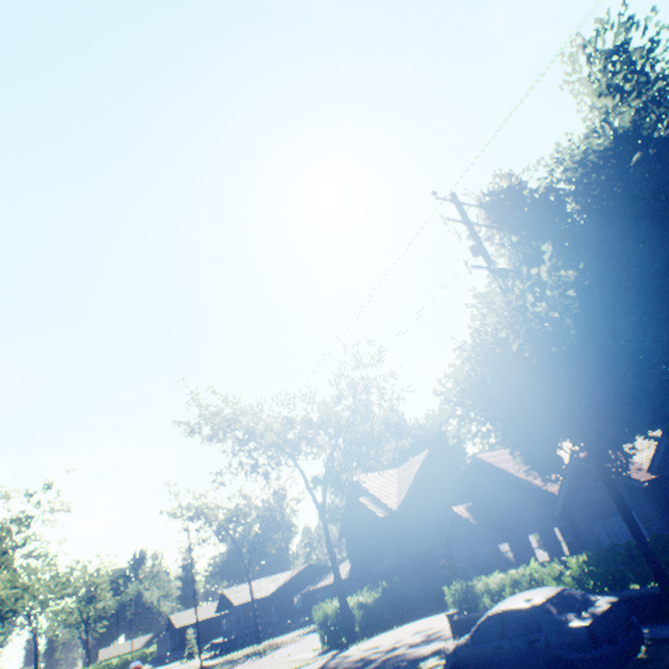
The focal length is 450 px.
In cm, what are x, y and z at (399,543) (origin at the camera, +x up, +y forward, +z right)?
(-1677, 3628, 528)

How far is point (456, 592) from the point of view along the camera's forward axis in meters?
18.8

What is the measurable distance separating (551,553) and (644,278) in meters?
20.9

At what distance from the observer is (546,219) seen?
512 inches

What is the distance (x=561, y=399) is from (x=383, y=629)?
80.8 feet

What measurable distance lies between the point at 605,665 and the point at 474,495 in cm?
2233

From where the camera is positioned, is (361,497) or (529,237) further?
(361,497)

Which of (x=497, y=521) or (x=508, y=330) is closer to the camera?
(x=508, y=330)

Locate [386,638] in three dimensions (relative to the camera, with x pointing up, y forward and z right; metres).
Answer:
(-16.06, 24.03, 2.81)

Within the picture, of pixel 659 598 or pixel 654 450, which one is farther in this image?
pixel 654 450

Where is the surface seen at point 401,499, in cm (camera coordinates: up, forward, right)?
(-1370, 3731, 568)

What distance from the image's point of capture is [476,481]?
97.5ft

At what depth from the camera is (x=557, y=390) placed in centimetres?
1043

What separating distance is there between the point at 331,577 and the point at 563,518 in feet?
97.1

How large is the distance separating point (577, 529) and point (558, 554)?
2067mm

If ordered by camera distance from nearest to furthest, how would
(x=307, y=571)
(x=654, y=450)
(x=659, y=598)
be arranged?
(x=659, y=598) < (x=654, y=450) < (x=307, y=571)

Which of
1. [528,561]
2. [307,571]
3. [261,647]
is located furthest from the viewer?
[307,571]

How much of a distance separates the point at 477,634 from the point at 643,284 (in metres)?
9.02

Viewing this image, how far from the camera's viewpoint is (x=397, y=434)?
7660 centimetres

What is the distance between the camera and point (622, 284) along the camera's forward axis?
32.7ft

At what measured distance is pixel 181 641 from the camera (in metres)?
76.4

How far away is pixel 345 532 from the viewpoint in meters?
44.4

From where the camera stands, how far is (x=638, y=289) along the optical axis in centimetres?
980
